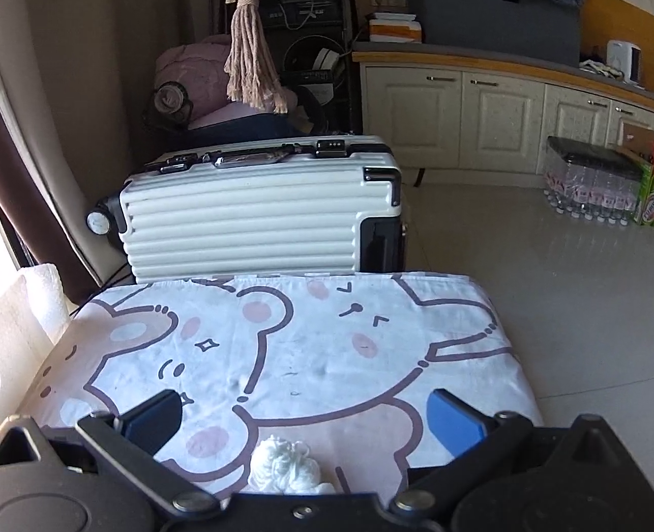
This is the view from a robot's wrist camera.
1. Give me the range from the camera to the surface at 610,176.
41.6 in
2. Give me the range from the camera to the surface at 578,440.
2.5 in
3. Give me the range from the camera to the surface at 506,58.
43.5 in
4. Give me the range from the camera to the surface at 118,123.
28.4 in
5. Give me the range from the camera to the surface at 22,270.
18.2 in
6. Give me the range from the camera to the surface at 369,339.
19.8 in
